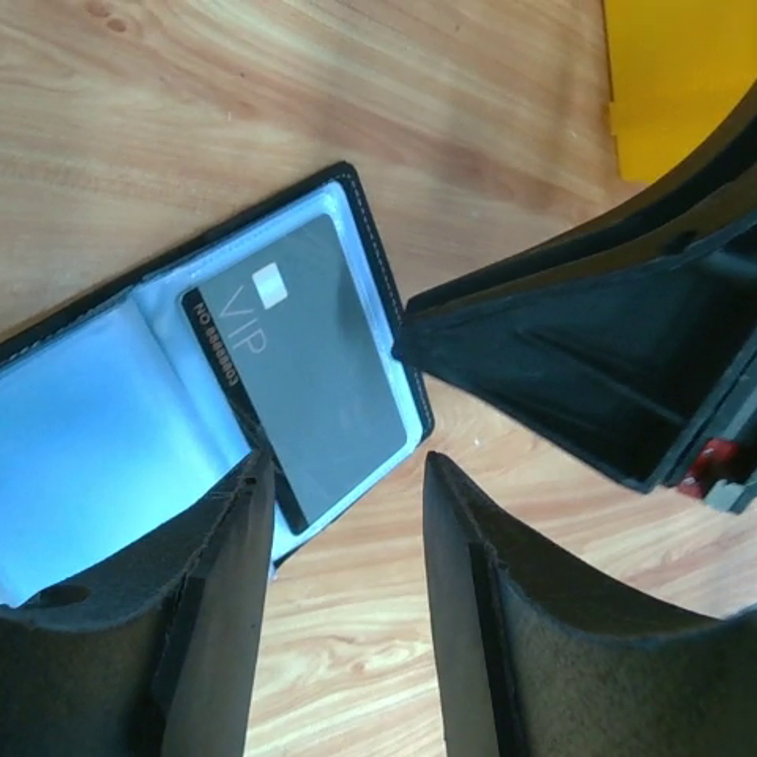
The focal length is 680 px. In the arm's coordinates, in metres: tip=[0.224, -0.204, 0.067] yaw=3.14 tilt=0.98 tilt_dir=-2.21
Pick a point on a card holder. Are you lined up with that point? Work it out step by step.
Card holder: at (254, 393)
Where the gripper would land, going straight down: (223, 426)
Error right in the picture ≈ 0.011 m
Error up in the picture ≈ 0.008 m
Picture right, in the arm's axes = (cos(yaw), sin(yaw)) = (cos(3.14), sin(3.14)) = (-1.000, 0.002)
Picture up, in the arm's axes = (-sin(yaw), cos(yaw)) = (-0.002, -1.000)
Move = error right × picture right + error up × picture up = 0.011 × (-1.000, 0.002) + 0.008 × (-0.002, -1.000) = (-0.011, -0.008) m
Goal = tip + move = (0.224, -0.204) + (-0.011, -0.008) = (0.213, -0.212) m
Distance to move = √((-0.011)² + (-0.008)²) = 0.014 m
Lined up (within 0.02 m)? 0.014 < 0.02, so yes
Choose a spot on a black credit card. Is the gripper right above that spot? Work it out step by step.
Black credit card: at (273, 311)
Where the gripper would land, going straight down: (223, 426)
Error right in the picture ≈ 0.016 m
Error up in the picture ≈ 0.031 m
Picture right, in the arm's axes = (cos(yaw), sin(yaw)) = (cos(3.14), sin(3.14)) = (-1.000, 0.002)
Picture up, in the arm's axes = (-sin(yaw), cos(yaw)) = (-0.002, -1.000)
Move = error right × picture right + error up × picture up = 0.016 × (-1.000, 0.002) + 0.031 × (-0.002, -1.000) = (-0.016, -0.031) m
Goal = tip + move = (0.224, -0.204) + (-0.016, -0.031) = (0.208, -0.235) m
Distance to move = √((-0.016)² + (-0.031)²) = 0.035 m
Lined up (within 0.02 m)? 0.035 ≥ 0.02, so no
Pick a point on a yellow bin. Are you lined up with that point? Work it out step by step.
Yellow bin: at (691, 48)
Where the gripper would land, going straight down: (223, 426)
Error right in the picture ≈ 0.196 m
Error up in the picture ≈ 0.133 m
Picture right, in the arm's axes = (cos(yaw), sin(yaw)) = (cos(3.14), sin(3.14)) = (-1.000, 0.002)
Picture up, in the arm's axes = (-sin(yaw), cos(yaw)) = (-0.002, -1.000)
Move = error right × picture right + error up × picture up = 0.196 × (-1.000, 0.002) + 0.133 × (-0.002, -1.000) = (-0.196, -0.133) m
Goal = tip + move = (0.224, -0.204) + (-0.196, -0.133) = (0.028, -0.337) m
Distance to move = √((-0.196)² + (-0.133)²) = 0.237 m
Lined up (within 0.02 m)? 0.237 ≥ 0.02, so no
